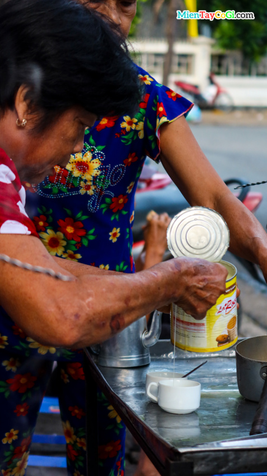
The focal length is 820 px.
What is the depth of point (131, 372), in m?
1.352
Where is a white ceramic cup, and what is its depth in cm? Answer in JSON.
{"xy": [176, 395], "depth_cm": 117.5}
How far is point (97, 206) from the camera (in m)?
1.440
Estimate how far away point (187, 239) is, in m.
1.304
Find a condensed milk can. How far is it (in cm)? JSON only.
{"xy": [211, 248], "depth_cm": 129.2}
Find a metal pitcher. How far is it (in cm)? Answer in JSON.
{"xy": [130, 344], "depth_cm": 136.1}
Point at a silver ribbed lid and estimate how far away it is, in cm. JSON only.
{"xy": [198, 234], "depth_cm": 130.1}
